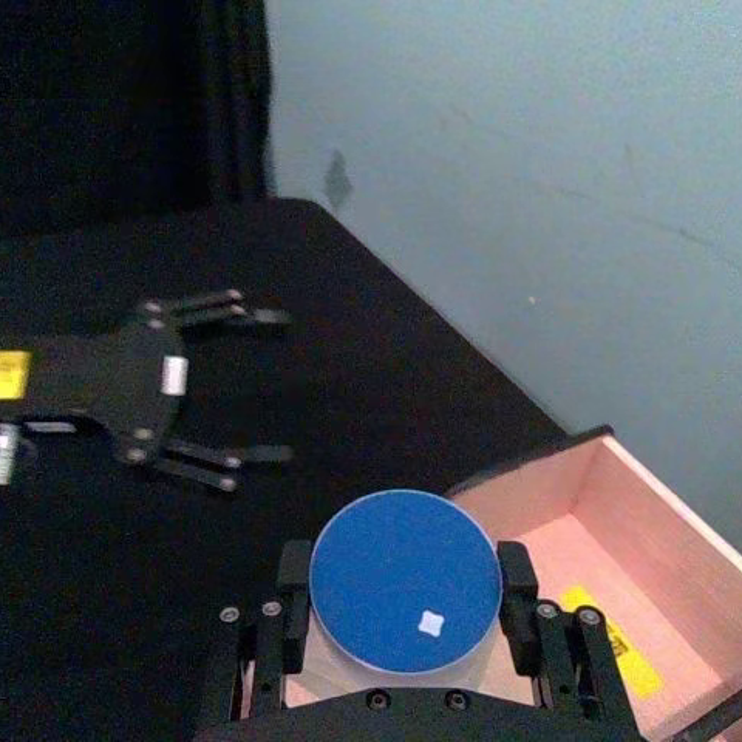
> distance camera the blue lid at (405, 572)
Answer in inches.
5.9 inches
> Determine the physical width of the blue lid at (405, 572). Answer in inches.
1.8 inches
